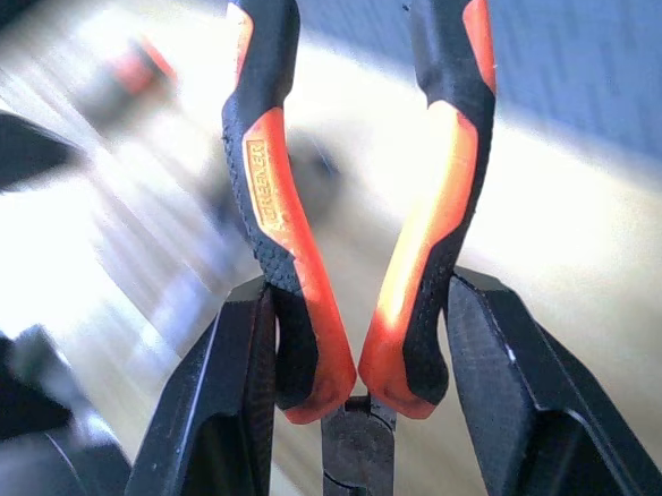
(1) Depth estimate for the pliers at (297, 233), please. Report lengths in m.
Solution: 0.085
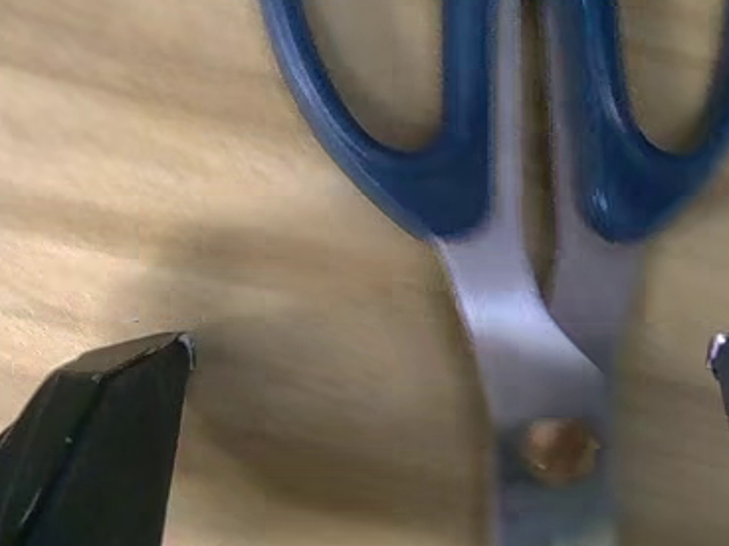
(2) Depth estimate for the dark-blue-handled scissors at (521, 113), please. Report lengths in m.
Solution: 0.116
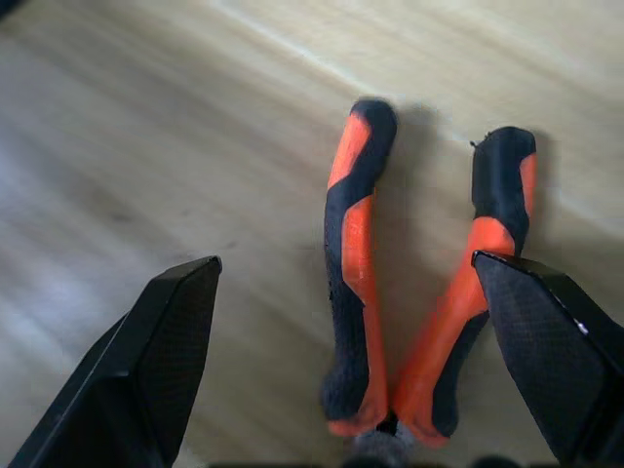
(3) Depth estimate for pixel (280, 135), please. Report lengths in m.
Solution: 0.138
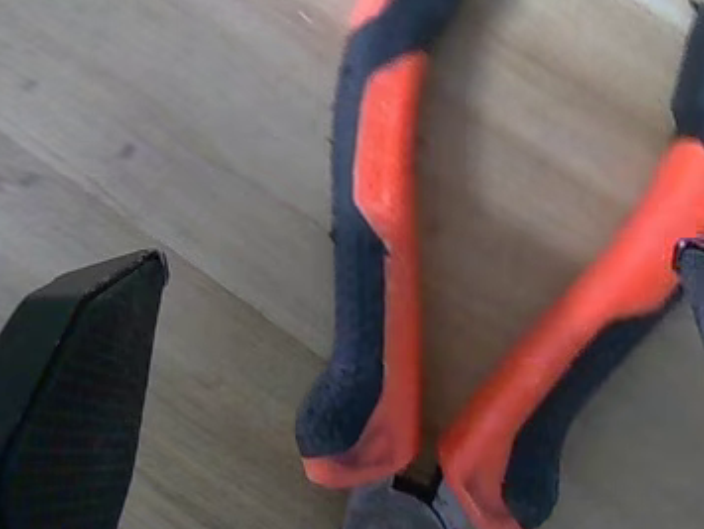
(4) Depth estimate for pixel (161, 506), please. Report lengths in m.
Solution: 0.133
